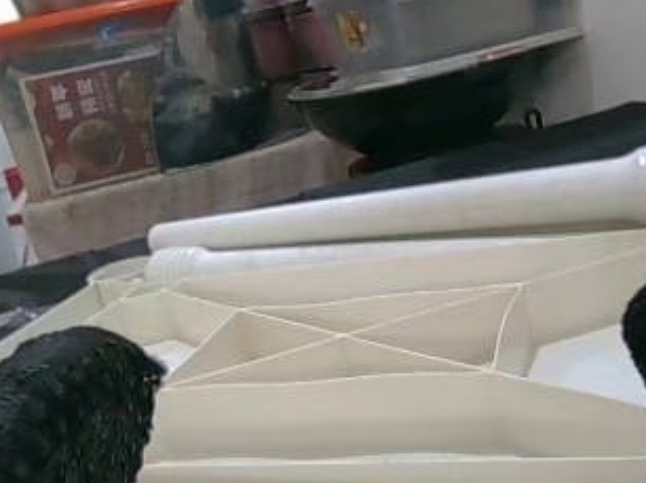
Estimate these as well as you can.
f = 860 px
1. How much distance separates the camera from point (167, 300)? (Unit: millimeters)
588 mm
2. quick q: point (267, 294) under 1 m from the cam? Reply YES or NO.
YES
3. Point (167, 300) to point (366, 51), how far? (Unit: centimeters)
68.9 cm
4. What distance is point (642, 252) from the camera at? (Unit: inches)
17.6 in
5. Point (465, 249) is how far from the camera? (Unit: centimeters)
52.5 cm
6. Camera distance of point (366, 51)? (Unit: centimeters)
118.7 cm
